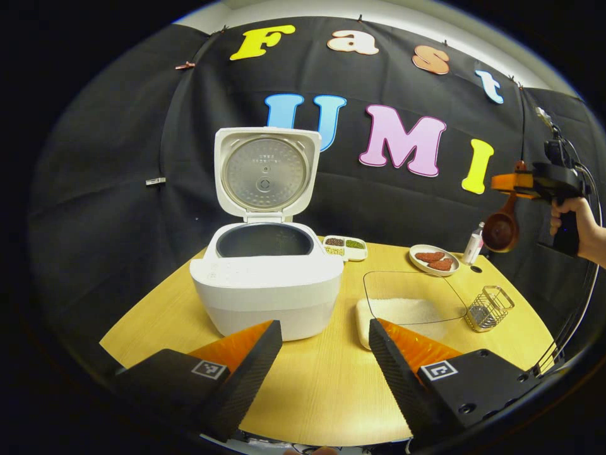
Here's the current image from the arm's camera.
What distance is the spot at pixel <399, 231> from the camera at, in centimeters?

79.7 cm

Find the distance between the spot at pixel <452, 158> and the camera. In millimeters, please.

637 mm

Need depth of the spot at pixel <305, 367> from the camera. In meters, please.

0.265 m

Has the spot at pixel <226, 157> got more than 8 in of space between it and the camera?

Yep

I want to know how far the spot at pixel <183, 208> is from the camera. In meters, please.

0.820 m

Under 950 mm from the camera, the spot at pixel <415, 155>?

Yep

